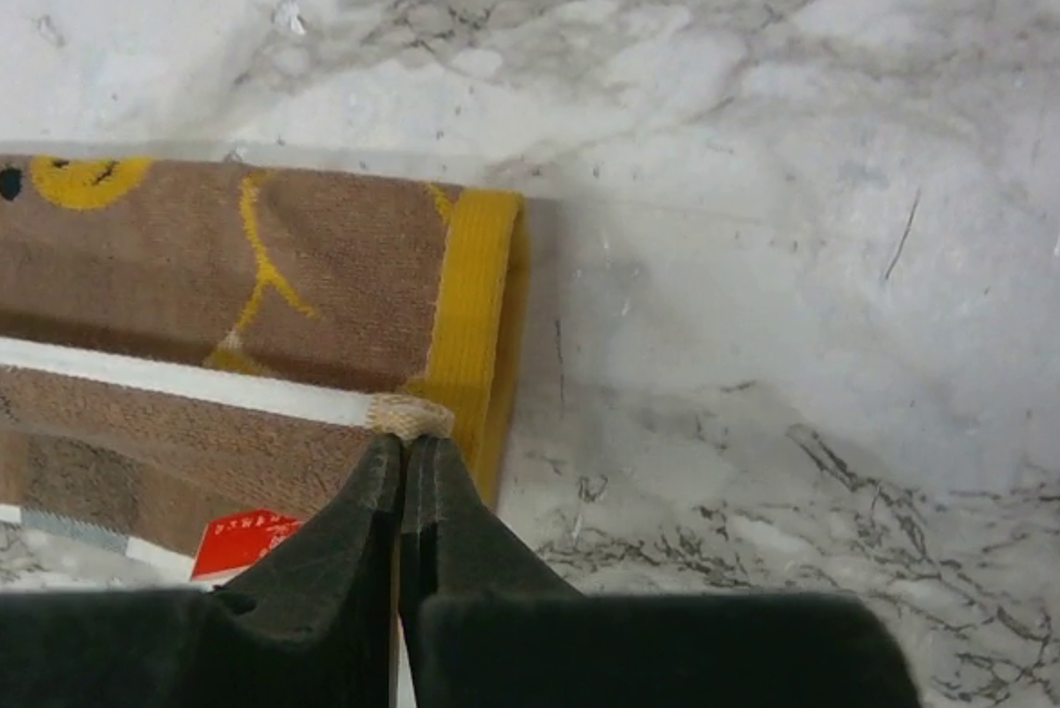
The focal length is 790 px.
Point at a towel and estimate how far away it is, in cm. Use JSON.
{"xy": [96, 393], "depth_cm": 20.5}
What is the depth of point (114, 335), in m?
0.240
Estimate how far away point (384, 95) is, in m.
0.211
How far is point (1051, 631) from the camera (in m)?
0.174
